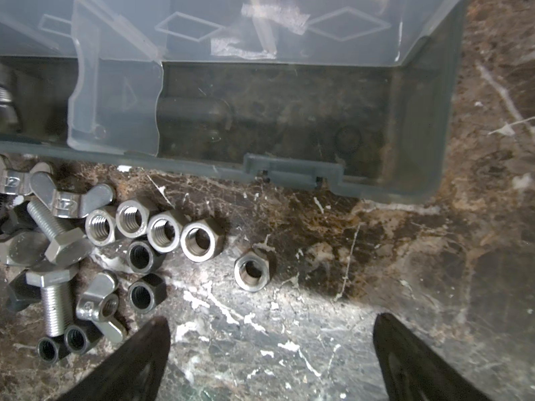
displacement to the grey translucent plastic organizer box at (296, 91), fingertip origin, gripper axes
A: right: 16 mm, down: 80 mm, forward: 85 mm
B: right: 16 mm, up: 80 mm, forward: 85 mm
-> B
How far off is the nut at (203, 234) from whoever took this picture?
A: 150 mm
B: 77 mm
-> A
lateral offset of the nut at (203, 234) from the gripper fingers?
A: left: 45 mm
B: right: 45 mm
-> A
